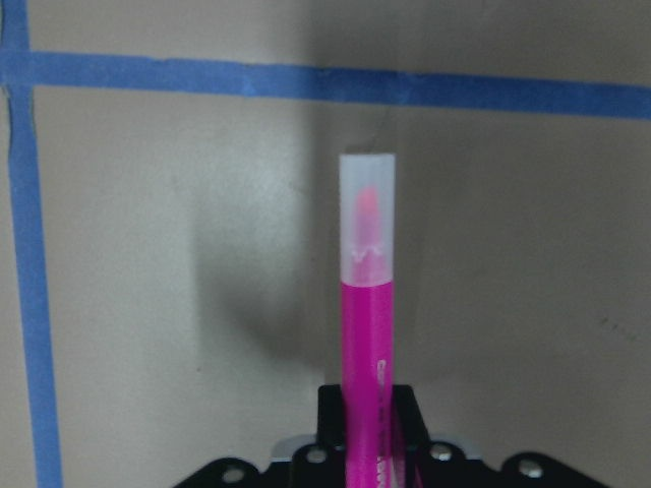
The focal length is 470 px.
How far away from the viewer does the point at 78,28 sit? No need to be exact. Its depth is about 6 inches.
How far from the camera would you say the point at 595,203 is? No need to be exact. 6 inches, roughly.
Range to the point at 632,215? No need to be exact. Looks like 6 inches.
